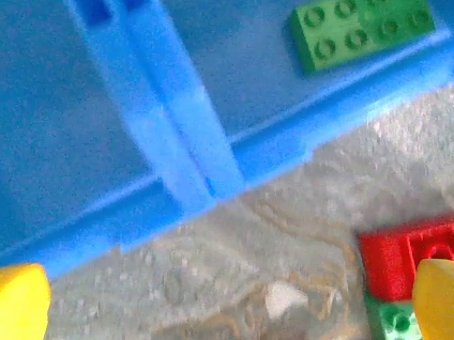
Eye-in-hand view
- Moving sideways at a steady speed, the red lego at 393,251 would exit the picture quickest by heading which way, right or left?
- right
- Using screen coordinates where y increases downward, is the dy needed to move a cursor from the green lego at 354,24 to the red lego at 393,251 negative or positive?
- positive
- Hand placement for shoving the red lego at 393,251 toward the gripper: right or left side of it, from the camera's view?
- right
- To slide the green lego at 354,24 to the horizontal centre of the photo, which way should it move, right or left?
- left
